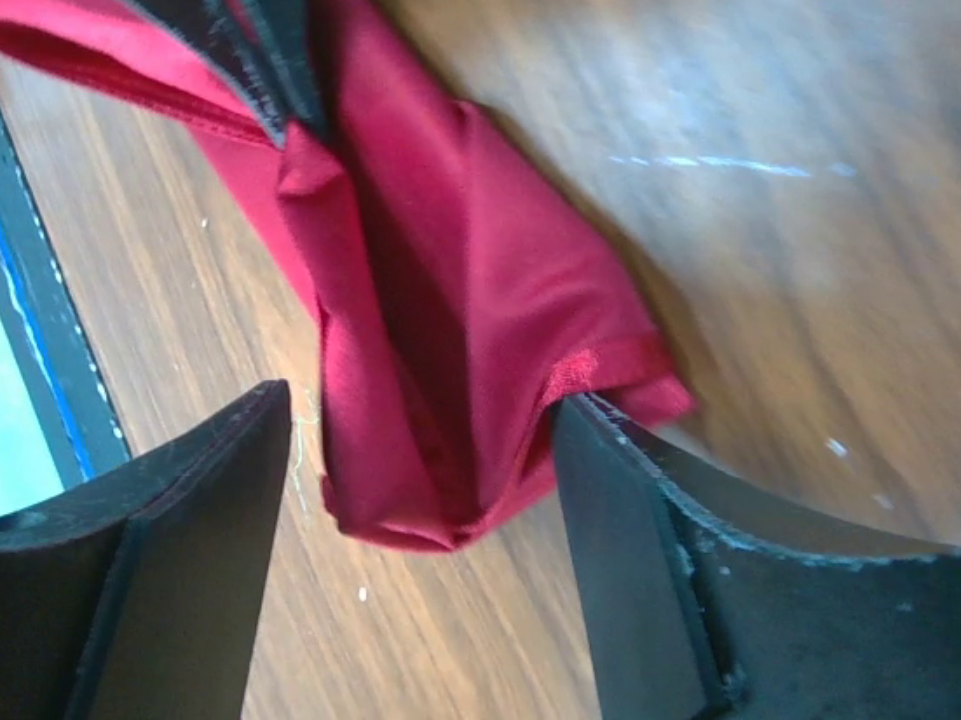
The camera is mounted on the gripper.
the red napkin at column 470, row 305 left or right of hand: Right.
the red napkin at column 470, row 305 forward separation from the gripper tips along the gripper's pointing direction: 0.02 meters.
